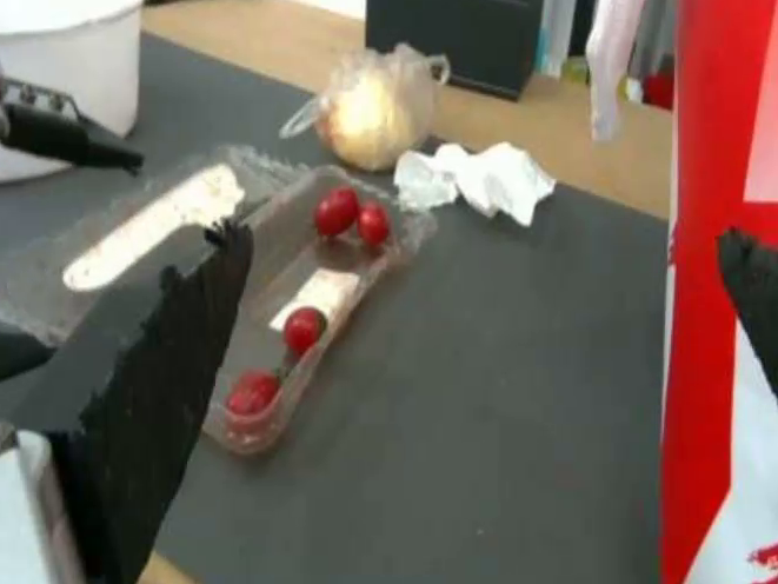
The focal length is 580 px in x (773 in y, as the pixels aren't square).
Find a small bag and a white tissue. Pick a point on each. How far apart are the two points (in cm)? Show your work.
Small bag: pixel (372, 113), depth ~ 49.3 cm
White tissue: pixel (498, 178), depth ~ 47.0 cm
Offset across the image ~ 11.5 cm
Depth offset = 49.3 - 47.0 = 2.3 cm
Straight-line distance = sqrt(offset across the image**2 + depth offset**2) = sqrt(11.5**2 + 2.3**2) = 11.7 cm
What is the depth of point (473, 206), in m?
0.475
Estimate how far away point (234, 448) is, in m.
0.257
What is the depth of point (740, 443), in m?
0.178
